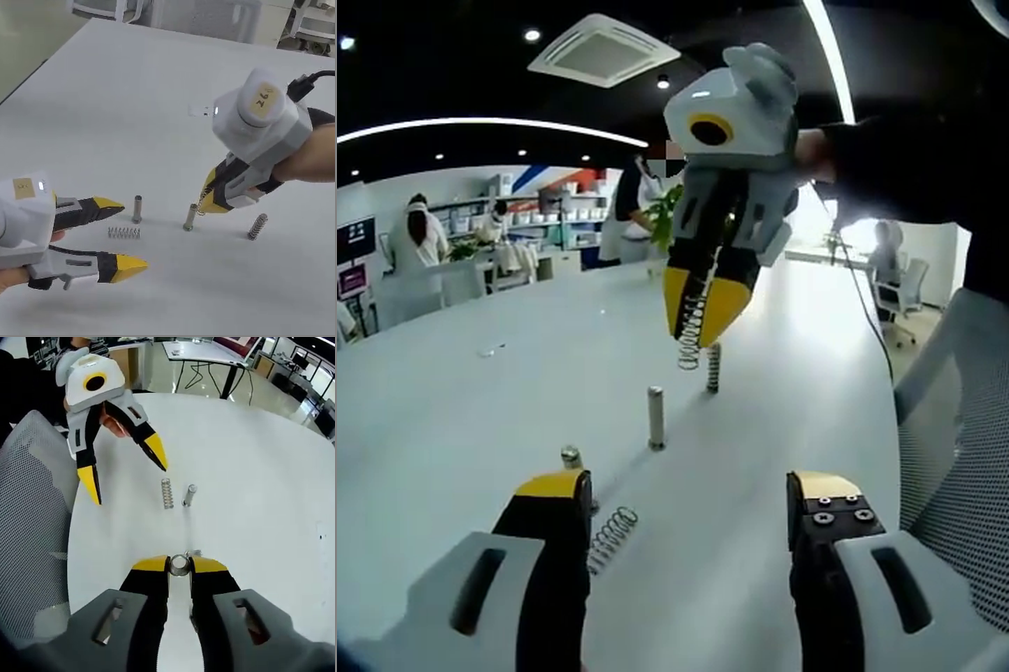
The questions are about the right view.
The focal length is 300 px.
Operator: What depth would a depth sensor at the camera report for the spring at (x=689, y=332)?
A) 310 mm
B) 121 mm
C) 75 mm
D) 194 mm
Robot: D
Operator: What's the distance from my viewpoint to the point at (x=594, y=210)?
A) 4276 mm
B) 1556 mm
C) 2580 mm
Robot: A
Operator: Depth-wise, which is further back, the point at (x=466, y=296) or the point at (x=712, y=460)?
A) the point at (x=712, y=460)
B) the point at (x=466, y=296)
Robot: B
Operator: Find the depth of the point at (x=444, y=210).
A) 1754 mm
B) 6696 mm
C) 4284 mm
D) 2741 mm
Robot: D
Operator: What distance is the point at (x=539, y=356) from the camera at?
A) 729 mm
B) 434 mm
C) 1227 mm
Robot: B
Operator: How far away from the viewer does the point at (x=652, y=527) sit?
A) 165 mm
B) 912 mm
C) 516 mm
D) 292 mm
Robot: A
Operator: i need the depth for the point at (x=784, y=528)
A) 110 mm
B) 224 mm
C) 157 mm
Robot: C
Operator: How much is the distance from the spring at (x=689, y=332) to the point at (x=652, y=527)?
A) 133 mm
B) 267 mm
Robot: A
